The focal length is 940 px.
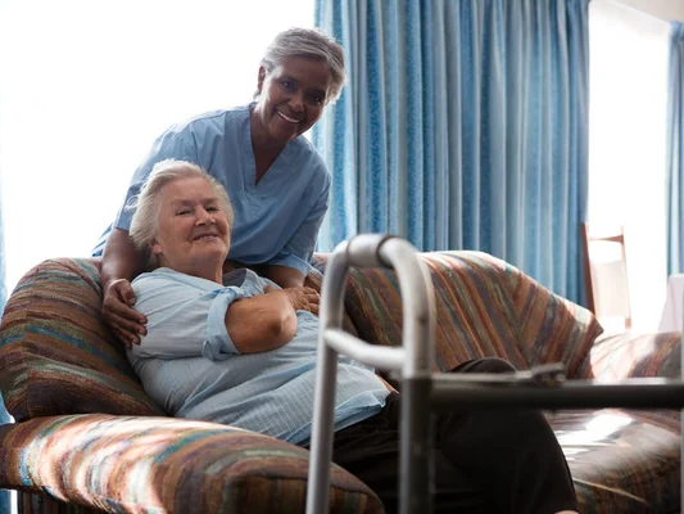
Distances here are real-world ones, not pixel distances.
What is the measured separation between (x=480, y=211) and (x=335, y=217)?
0.97 m

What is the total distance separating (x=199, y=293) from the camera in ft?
5.55

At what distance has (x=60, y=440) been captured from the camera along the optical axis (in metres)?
1.46

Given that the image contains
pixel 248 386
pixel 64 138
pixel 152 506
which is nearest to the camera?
pixel 152 506

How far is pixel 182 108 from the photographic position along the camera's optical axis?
300 centimetres

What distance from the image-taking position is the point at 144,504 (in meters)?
1.25

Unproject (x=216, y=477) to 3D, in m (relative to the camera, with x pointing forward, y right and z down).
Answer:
(1.17, -0.16, 0.27)

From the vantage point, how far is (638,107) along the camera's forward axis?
5696 mm

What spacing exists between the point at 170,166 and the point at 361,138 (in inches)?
62.8

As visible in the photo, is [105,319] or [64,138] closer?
[105,319]

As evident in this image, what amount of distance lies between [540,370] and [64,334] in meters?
1.13

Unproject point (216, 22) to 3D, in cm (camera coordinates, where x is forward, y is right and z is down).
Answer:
(313, -42, -78)

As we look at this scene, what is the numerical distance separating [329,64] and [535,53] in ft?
8.11

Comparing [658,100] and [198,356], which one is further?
[658,100]

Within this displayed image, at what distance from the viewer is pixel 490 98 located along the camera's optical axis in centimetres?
404

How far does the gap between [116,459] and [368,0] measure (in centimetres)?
248

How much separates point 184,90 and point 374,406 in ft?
5.46

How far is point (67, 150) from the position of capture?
8.90 ft

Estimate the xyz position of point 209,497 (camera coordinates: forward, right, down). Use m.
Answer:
(1.17, -0.16, 0.30)

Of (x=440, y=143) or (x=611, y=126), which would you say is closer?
(x=440, y=143)

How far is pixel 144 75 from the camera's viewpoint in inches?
114

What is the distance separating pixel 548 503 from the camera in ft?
4.57

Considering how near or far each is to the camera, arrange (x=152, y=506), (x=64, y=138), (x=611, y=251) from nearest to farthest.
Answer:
(x=152, y=506) < (x=64, y=138) < (x=611, y=251)
